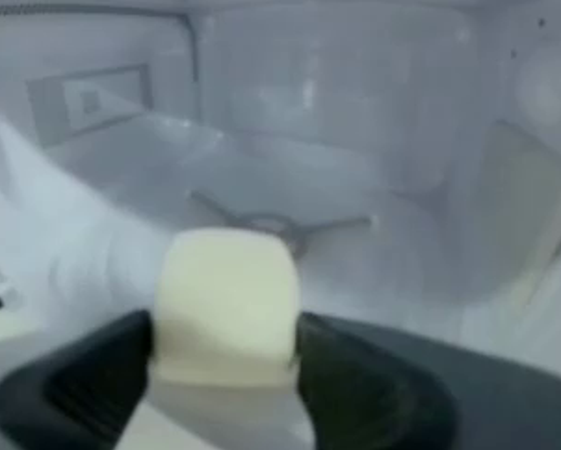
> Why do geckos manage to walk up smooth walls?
Their toe pads are covered in tiny hair-like structures that cling to surfaces.
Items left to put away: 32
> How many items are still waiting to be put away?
32 items
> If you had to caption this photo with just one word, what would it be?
Microwave
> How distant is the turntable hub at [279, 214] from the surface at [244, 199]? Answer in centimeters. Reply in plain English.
It's about 3.6 centimeters.
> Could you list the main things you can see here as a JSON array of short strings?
["microwave interior", "three-armed turntable support", "pale cream object", "dark gripper fingers"]
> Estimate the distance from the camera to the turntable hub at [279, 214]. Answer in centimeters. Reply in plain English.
The turntable hub at [279, 214] sits about 24.1 centimeters away.
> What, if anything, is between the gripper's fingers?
A pale, cream-coloured object with rounded corners is between the fingers.
